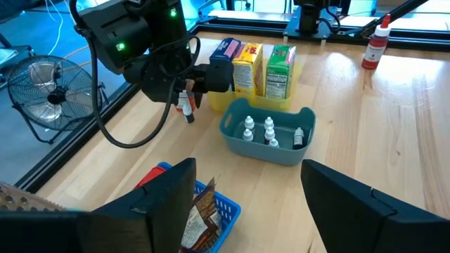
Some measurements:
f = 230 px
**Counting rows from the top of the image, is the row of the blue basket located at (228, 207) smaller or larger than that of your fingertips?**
Larger.

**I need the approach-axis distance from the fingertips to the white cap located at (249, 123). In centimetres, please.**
30.1 centimetres.

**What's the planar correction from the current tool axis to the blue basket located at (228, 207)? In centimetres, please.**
Left: 0.8 centimetres / down: 14.9 centimetres.

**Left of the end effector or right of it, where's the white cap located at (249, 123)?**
Right.

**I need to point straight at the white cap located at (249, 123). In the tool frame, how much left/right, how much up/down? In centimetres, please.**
Right: 2.9 centimetres / down: 7.8 centimetres.

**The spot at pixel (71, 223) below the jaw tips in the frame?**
Yes.

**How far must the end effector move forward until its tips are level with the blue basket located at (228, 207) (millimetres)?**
155 millimetres.

